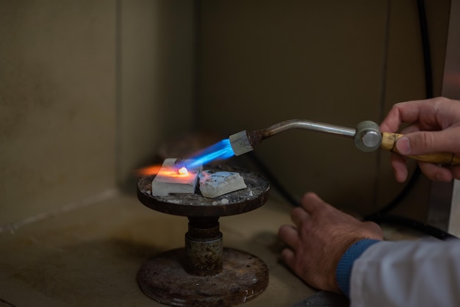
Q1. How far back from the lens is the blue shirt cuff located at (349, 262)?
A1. approx. 1112 mm

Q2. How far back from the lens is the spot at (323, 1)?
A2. approx. 1419 mm

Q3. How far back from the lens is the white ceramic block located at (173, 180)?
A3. approx. 1125 mm

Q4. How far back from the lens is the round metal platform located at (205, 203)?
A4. approx. 1093 mm

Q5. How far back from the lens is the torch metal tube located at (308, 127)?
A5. approx. 1161 mm

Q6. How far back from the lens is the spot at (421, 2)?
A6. approx. 1281 mm

